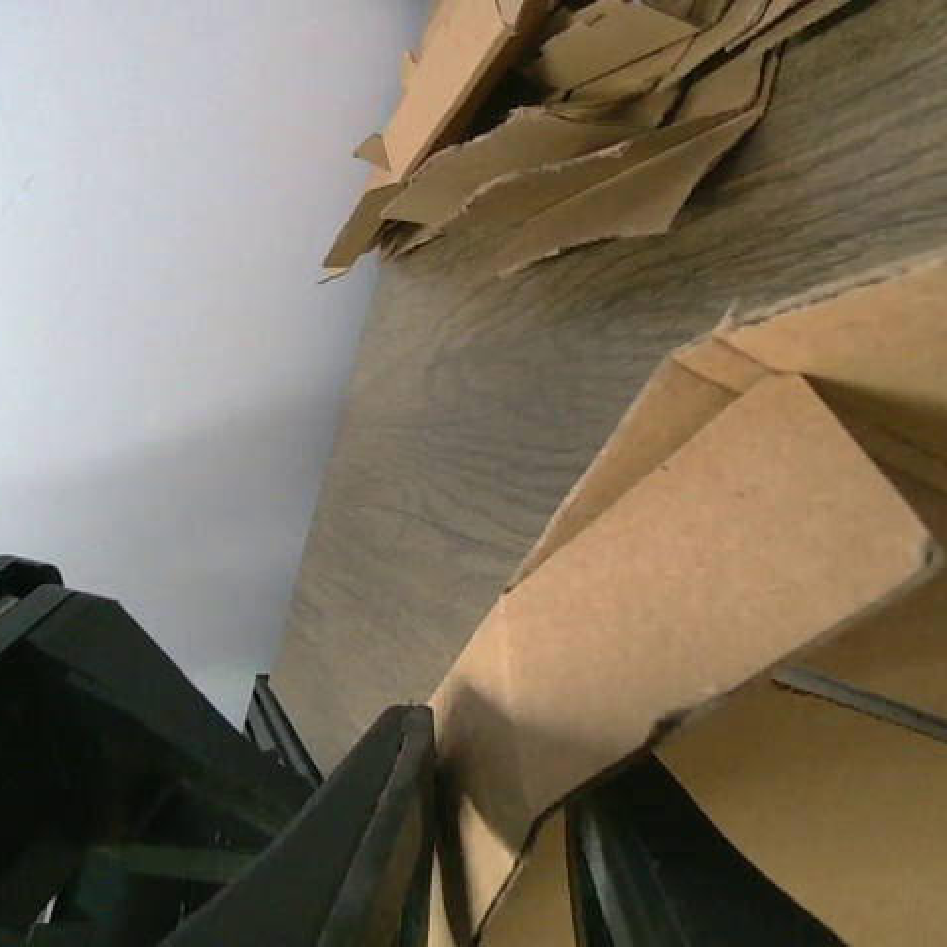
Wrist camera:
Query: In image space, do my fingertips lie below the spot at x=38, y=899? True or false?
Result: False
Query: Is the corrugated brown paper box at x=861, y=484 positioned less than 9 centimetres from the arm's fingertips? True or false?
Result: True
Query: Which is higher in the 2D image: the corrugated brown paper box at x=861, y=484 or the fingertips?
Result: The corrugated brown paper box at x=861, y=484
